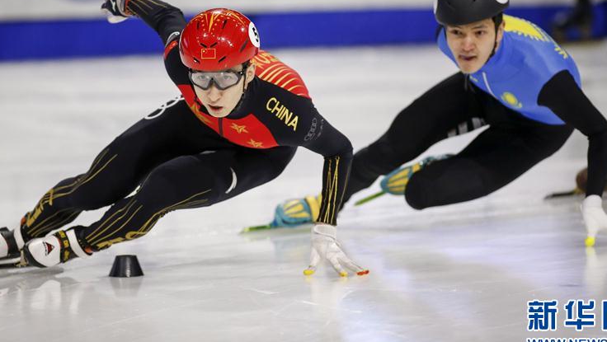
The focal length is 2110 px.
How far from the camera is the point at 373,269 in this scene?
772cm

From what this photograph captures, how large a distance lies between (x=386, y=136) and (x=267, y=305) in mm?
2741

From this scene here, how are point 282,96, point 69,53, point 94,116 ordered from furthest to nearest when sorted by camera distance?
point 69,53, point 94,116, point 282,96

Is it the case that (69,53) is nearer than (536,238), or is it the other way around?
(536,238)

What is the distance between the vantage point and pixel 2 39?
931 inches

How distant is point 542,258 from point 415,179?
4.27 feet

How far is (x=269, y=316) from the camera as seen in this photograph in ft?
21.3

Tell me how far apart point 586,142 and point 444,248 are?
4.74m

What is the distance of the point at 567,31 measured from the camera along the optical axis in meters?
25.1

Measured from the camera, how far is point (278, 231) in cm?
920

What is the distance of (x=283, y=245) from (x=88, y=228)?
4.00 feet

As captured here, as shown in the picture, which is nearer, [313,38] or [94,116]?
[94,116]

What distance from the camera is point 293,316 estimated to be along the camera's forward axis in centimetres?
646

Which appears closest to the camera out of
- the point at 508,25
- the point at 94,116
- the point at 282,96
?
the point at 282,96

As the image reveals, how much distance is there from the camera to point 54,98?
17.5 m

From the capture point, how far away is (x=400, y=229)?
30.0 feet

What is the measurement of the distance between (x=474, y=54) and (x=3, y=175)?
3924 millimetres

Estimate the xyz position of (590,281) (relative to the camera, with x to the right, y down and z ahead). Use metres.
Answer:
(0.98, 0.38, 7.17)

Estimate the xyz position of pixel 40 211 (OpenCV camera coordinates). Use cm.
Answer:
(-100, 15, 799)

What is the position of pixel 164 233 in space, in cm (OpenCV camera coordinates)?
(-60, 27, 909)

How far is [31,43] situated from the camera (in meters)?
23.8

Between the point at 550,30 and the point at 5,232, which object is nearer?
the point at 5,232

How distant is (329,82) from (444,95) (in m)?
9.58
